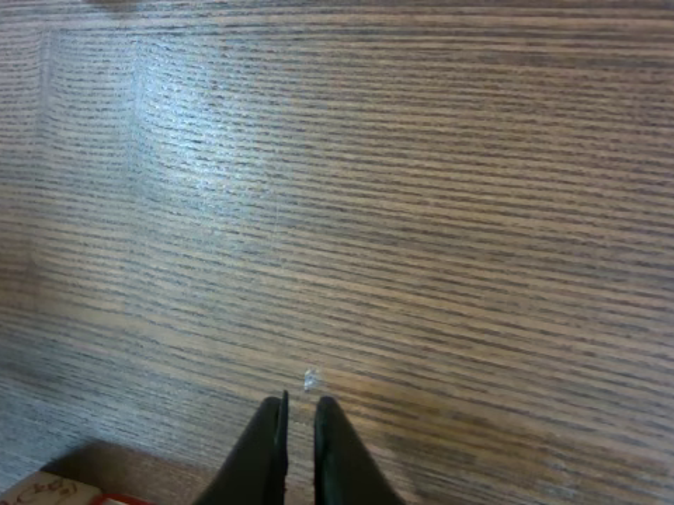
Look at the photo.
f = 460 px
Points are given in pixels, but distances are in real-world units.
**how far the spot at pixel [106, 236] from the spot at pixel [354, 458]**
A straight line from the spot at pixel [106, 236] to the spot at pixel [354, 458] would be 11.1 cm long.

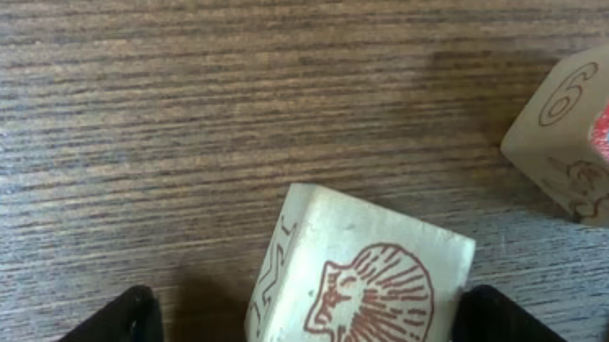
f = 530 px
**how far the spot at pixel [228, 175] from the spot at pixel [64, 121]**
A straight line from the spot at pixel [228, 175] to the spot at pixel [64, 121] would be 3.4 cm long.

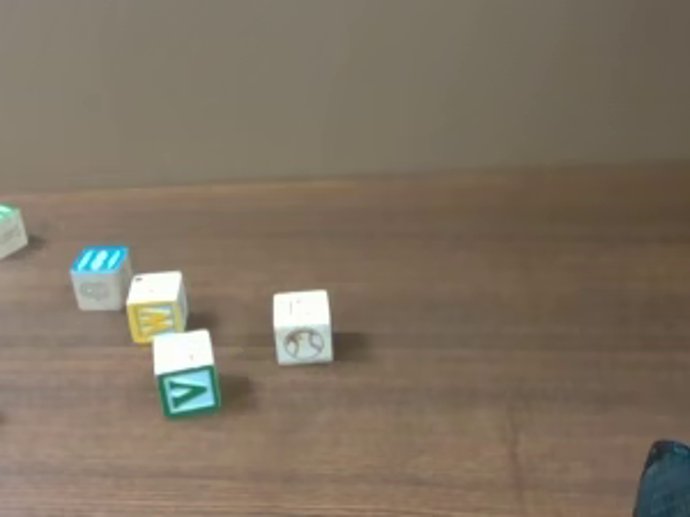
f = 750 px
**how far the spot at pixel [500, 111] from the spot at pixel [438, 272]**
A straight line from the spot at pixel [500, 111] to the spot at pixel [438, 272] would be 18.0 cm long.

